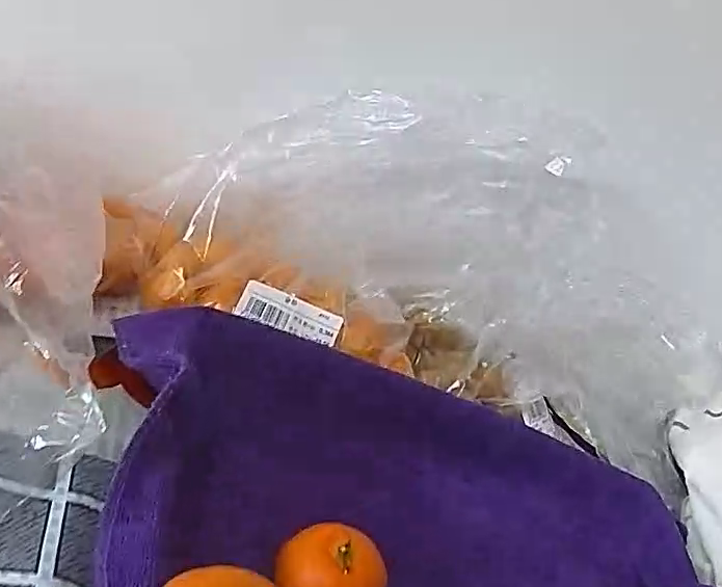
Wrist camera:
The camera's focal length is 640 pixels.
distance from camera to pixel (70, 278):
25.3 centimetres.
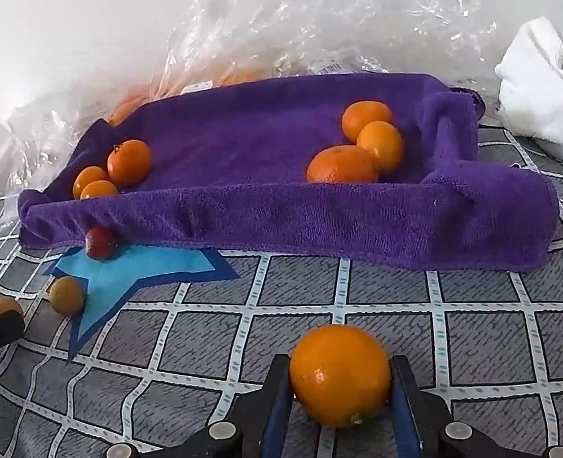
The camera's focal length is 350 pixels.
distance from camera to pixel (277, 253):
18.6 centimetres.
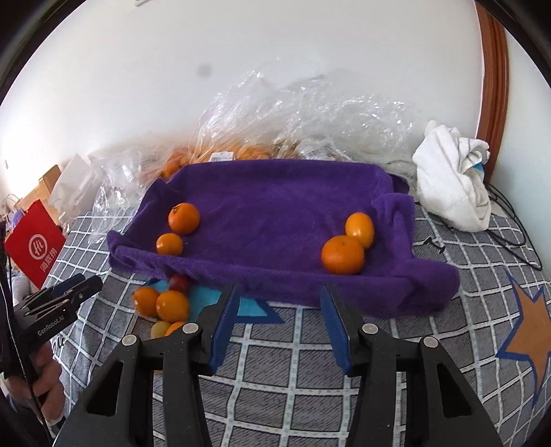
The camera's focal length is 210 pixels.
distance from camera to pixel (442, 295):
13.9 centimetres.
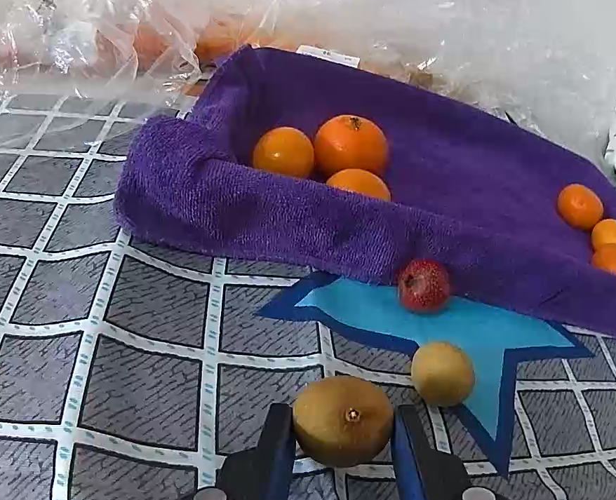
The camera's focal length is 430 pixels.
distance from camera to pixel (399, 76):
39.0 centimetres.
